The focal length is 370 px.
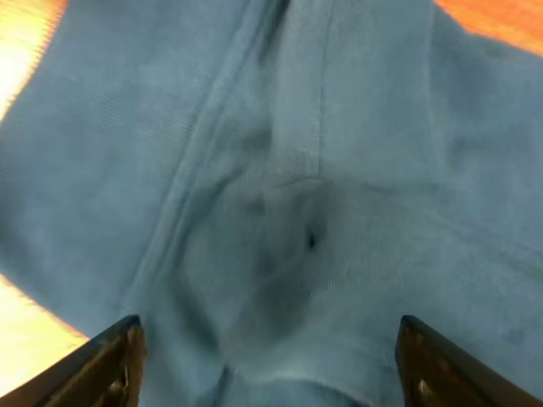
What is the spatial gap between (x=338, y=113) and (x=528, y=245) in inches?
5.15

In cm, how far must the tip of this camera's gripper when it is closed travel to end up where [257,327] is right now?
6.2

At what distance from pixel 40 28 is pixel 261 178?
9.9 centimetres

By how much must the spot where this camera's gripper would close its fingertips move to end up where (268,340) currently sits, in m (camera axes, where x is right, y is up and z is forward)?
(-0.001, -0.024, 0.060)

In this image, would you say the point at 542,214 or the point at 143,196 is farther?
the point at 542,214

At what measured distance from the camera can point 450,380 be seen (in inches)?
2.69

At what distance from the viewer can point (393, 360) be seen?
170mm

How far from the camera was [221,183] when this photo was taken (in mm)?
151

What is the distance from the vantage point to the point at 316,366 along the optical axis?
6.34 inches

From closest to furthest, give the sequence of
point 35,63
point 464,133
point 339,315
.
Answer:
point 35,63, point 339,315, point 464,133

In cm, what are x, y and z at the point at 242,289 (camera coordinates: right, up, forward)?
(-1.2, -3.6, 15.2)

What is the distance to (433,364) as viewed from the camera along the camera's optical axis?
0.075m

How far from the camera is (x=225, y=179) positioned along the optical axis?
151 millimetres

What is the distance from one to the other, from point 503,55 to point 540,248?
0.347ft

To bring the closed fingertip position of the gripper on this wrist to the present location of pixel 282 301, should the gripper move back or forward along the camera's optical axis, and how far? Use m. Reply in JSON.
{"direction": "forward", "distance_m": 0.062}

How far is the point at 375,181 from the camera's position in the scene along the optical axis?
167 mm

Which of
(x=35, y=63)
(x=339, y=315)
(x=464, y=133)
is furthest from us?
(x=464, y=133)

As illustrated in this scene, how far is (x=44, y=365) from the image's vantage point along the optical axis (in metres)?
0.131

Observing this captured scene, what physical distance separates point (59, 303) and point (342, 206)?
0.118m

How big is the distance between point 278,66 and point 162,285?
102mm

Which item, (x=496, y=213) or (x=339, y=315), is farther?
(x=496, y=213)

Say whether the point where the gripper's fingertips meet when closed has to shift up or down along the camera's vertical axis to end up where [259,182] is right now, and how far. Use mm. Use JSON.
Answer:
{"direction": "up", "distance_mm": 43}

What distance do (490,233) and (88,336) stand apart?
19.2cm

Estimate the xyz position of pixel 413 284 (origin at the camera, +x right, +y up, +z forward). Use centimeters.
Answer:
(6.8, -3.9, 17.5)

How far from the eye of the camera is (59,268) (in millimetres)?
134

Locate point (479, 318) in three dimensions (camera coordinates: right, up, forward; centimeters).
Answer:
(10.6, -5.9, 18.5)
